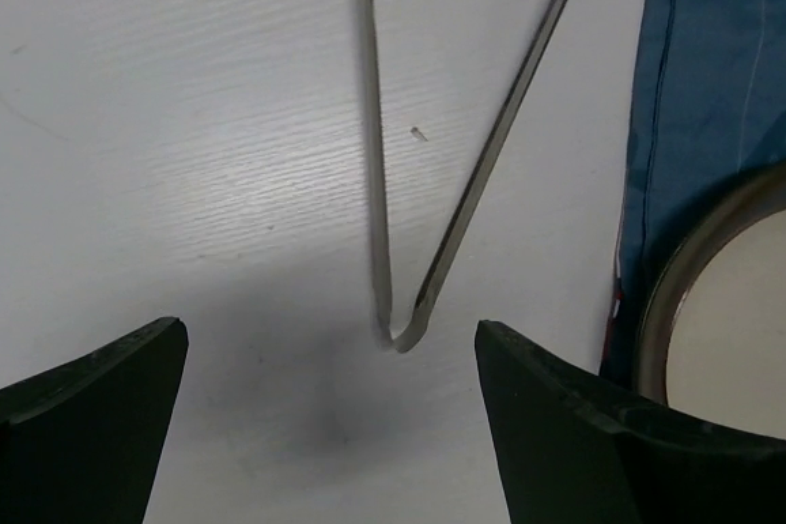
- left or right of the jaws: the round metal plate located at (767, 192)
1. left
2. right
- 2. right
- How far left or right of the fingertips is the blue cloth located at (713, 82)?
1. left 0.201 m
2. right 0.201 m
- 2. right 0.201 m
- How far forward of the tool tip is the blue cloth located at (713, 82), along the tool axis?
1. 0.050 m
2. 0.178 m
3. 0.094 m
- 2. 0.178 m
- How far forward must the end effector still travel before its fingertips draw even with the round metal plate located at (767, 192)?
1. 0.033 m
2. 0.219 m
3. 0.062 m
4. 0.116 m
- 4. 0.116 m
